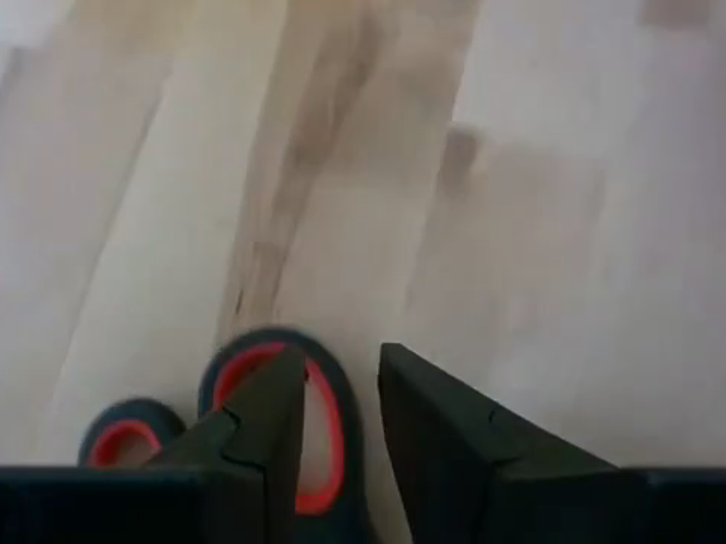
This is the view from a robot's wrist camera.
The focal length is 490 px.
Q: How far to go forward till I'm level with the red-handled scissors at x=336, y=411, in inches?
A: 0.3 in
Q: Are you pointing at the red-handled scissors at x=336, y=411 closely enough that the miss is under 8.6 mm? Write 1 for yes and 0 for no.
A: 0
